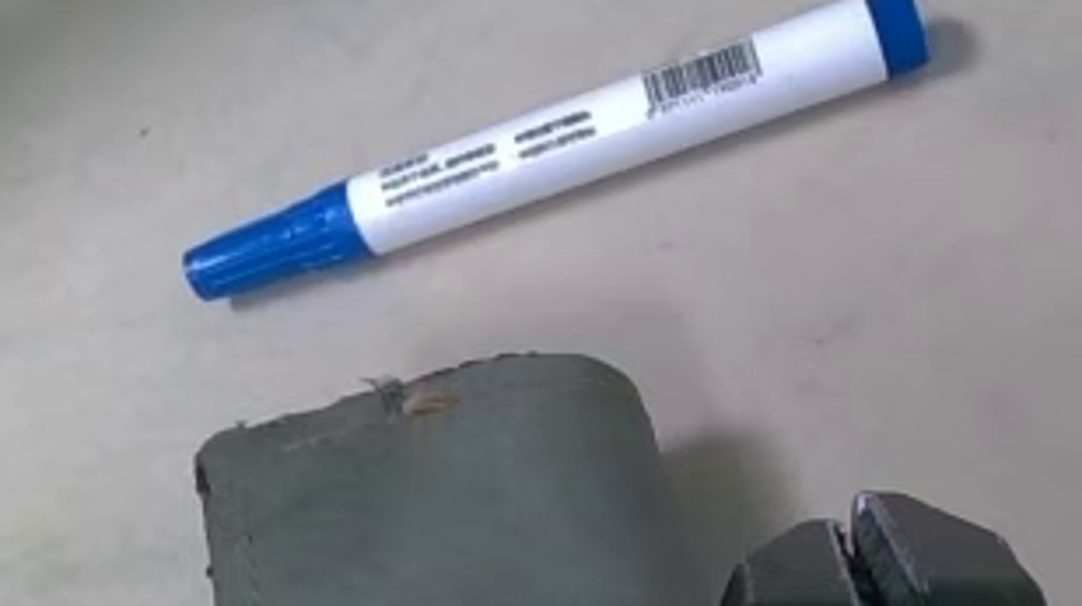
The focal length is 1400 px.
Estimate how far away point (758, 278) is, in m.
0.207
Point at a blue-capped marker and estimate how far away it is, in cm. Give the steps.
Pixel: (852, 43)
Endpoints: (187, 275), (918, 21)
Apparent span = sqrt((918 - 187)^2 + (275 - 21)^2) = 774 px
Real span ≈ 12.2 cm
Distance from the camera = focal length * real span / apparent span = 1400 * 12.2 / 774 = 22.1 cm
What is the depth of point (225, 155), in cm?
25.6
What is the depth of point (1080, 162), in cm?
20.1
